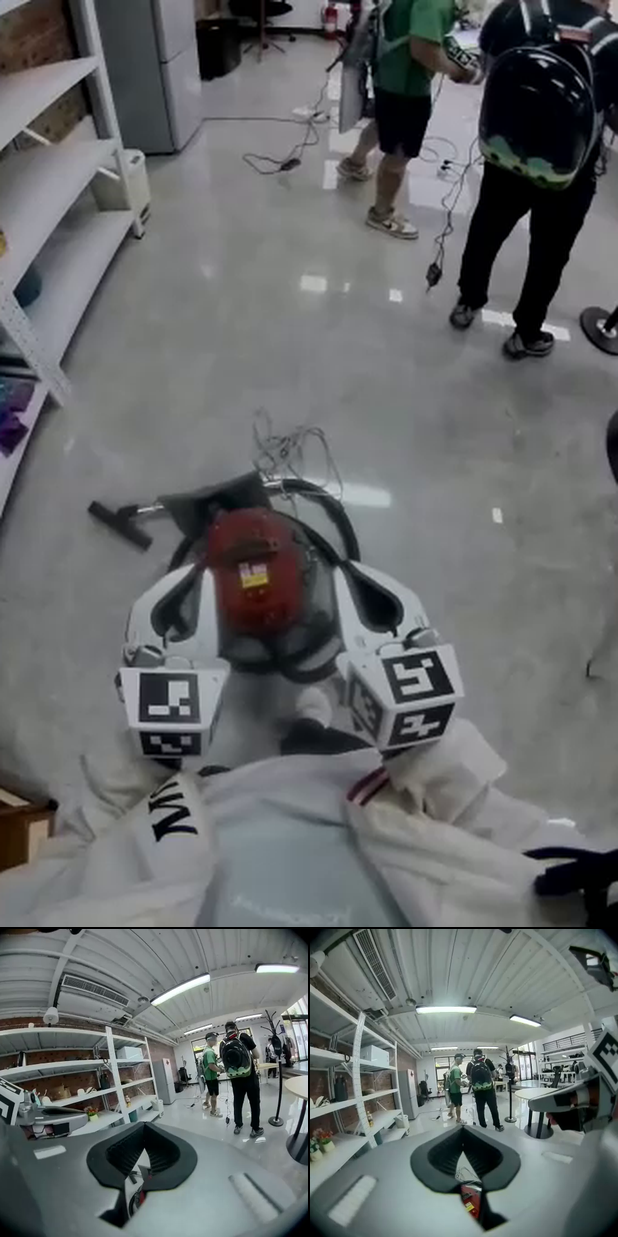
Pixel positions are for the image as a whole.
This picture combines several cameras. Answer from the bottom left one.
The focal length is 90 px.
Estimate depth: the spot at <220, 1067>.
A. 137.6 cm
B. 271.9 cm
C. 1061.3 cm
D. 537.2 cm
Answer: A.
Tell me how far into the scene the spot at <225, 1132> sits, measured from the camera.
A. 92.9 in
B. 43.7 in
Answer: B.
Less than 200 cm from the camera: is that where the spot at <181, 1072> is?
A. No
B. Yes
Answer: A.
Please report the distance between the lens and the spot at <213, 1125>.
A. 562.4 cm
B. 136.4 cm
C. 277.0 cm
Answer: B.
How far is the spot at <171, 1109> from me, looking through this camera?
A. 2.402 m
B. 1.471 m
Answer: A.
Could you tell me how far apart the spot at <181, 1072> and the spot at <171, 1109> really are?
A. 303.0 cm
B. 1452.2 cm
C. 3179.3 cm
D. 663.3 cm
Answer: A.
